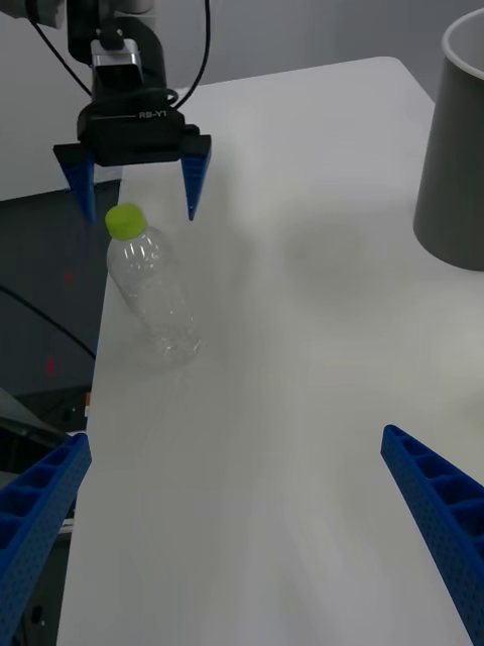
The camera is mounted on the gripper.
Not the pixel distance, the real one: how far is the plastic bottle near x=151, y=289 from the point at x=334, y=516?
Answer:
25.1 centimetres
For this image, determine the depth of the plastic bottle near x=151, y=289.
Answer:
34.0 centimetres
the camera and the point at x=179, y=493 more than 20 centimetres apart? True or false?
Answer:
true
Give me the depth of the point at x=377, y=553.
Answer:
32.4 centimetres
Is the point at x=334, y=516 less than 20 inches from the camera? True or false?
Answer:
true
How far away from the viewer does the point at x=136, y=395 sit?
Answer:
42.1 centimetres
